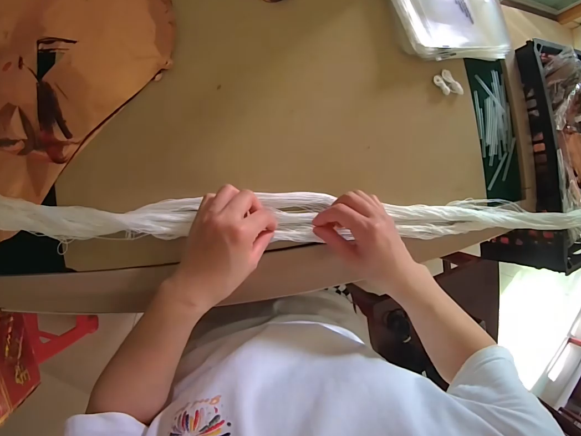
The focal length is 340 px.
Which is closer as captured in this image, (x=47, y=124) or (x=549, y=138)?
(x=47, y=124)

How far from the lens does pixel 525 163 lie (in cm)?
49.3

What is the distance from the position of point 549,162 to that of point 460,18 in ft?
1.012

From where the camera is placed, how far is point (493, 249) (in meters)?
0.695

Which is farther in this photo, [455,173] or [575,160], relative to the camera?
[575,160]

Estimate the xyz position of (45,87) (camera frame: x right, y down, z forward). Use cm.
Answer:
(-31.0, -15.3, 32.1)

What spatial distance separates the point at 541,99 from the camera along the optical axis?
46.9 cm

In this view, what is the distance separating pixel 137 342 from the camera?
0.981 feet

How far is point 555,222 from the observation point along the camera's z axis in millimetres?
443

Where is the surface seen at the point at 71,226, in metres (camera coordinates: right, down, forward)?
(-0.249, 0.016, 0.332)

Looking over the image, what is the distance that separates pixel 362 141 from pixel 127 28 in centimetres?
32.9

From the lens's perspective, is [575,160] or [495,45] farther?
[575,160]

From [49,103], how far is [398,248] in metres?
0.445

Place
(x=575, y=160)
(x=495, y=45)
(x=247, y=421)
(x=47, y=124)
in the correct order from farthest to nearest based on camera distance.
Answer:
(x=575, y=160) → (x=495, y=45) → (x=47, y=124) → (x=247, y=421)

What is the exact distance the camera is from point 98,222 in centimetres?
33.5

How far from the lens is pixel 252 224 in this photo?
12.63 inches

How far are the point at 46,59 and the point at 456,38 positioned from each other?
0.582m

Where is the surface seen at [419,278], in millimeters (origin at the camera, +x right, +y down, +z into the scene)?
(141, 69, 352)

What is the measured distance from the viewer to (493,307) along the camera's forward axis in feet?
2.878

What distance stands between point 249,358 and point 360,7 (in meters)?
0.467

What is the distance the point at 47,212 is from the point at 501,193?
2.149 feet

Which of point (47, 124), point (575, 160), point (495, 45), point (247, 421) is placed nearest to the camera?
point (247, 421)

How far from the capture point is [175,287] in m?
0.299
